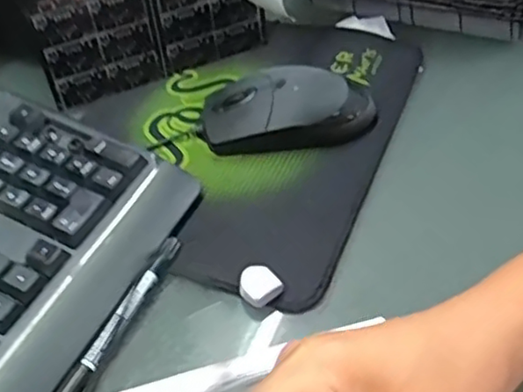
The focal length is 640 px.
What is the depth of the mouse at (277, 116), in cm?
42.3
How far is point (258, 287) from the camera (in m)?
0.347
